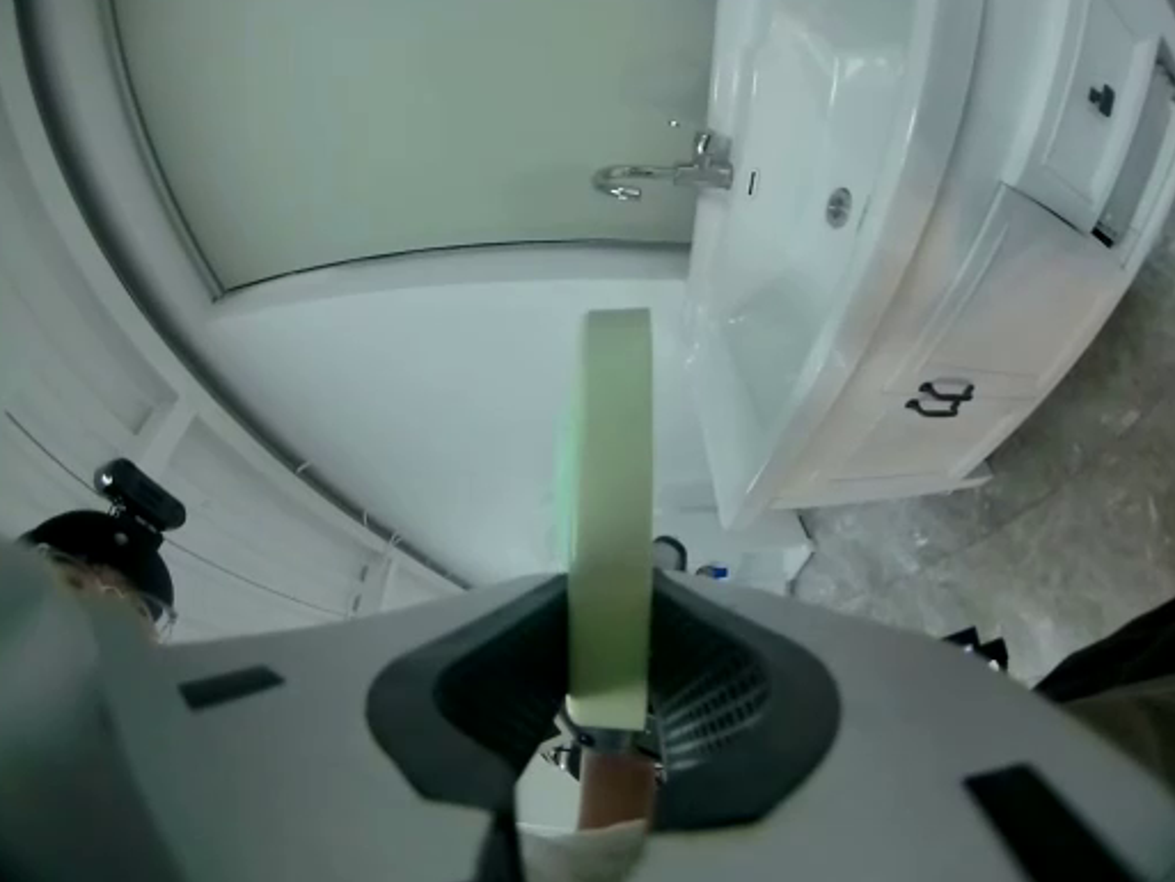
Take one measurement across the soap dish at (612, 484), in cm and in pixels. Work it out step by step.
Actual span ≈ 2.3 cm
Opposite edges: (569, 521), (651, 521)
Span in the image = 651 - 569 = 82 px
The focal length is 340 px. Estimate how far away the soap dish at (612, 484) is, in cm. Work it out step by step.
Distance from the camera = focal length × actual span / span in the image = 340 × 2.3 / 82 = 9.5 cm
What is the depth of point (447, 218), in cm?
82.5
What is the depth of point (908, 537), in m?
0.916
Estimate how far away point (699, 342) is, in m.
0.867
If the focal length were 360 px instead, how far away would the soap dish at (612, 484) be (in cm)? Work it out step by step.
Distance from the camera = focal length × actual span / span in the image = 360 × 2.3 / 82 = 10.1 cm
